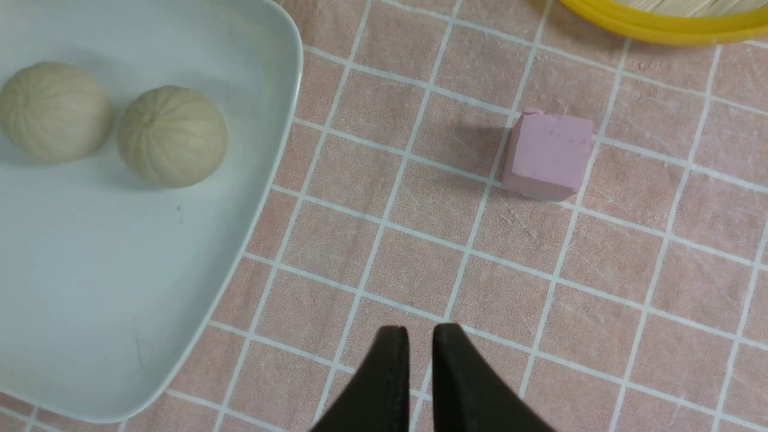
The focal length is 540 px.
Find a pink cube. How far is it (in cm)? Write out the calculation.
Pixel: (546, 154)
Edges: (539, 199), (555, 115)
Span in the image = √((555 − 539)² + (199 − 115)²) = 86 px
True span ≈ 4.5 cm
Depth = focal length × true span / span in the image = 540 × 4.5 / 86 = 28.3 cm
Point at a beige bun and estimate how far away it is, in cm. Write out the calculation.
Pixel: (54, 111)
Edges: (56, 62), (56, 162)
Span in the image = 162 − 62 = 100 px
True span ≈ 5.1 cm
Depth = focal length × true span / span in the image = 540 × 5.1 / 100 = 27.5 cm
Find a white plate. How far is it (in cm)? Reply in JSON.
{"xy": [120, 287], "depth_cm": 29.0}
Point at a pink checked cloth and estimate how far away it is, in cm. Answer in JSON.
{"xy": [630, 269], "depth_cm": 29.0}
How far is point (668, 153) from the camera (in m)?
0.30
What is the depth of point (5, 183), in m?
0.30
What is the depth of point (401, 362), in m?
0.10
